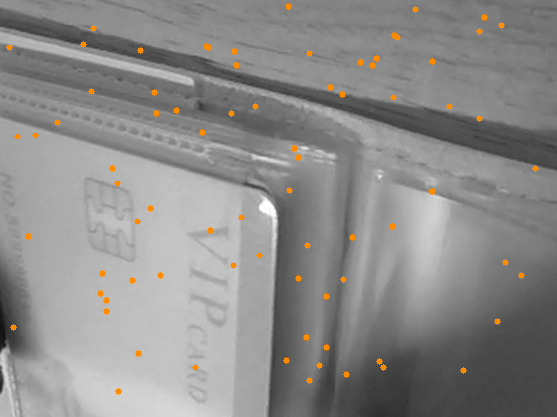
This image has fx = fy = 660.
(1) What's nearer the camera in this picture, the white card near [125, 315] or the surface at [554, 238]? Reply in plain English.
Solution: The white card near [125, 315] and the surface at [554, 238] differ in depth, and the closer of them is the surface at [554, 238].
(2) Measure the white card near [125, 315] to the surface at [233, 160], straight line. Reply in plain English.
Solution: The straight-line distance between the white card near [125, 315] and the surface at [233, 160] is 3.4 cm.
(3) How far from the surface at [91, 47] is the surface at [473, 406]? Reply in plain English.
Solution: Measured point to point, the surface at [473, 406] and the surface at [91, 47] are 7.5 cm apart.
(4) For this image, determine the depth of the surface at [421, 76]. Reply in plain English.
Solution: Looking through the camera, the surface at [421, 76] is about 7.6 cm away.
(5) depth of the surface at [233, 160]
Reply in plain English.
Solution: In this image, the depth of the surface at [233, 160] is roughly 8.2 cm.
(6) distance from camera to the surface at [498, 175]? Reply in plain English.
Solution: Along the camera's viewing axis, the surface at [498, 175] is 7.0 cm out.
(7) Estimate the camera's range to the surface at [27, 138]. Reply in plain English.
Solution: From where the picture was taken, the surface at [27, 138] is about 10.0 cm away.
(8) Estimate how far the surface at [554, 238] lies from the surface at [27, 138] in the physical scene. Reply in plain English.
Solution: The surface at [554, 238] lies at a distance from the surface at [27, 138] of about 7.4 cm.
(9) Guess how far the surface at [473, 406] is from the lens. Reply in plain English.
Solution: In this image, the depth of the surface at [473, 406] is roughly 8.1 cm.
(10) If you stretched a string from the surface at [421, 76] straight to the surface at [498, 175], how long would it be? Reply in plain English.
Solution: The estimated distance from the surface at [498, 175] to the surface at [421, 76] is 1.5 cm.
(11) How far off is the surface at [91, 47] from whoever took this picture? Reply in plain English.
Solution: The z-distance from the camera to the surface at [91, 47] is 10.3 cm.
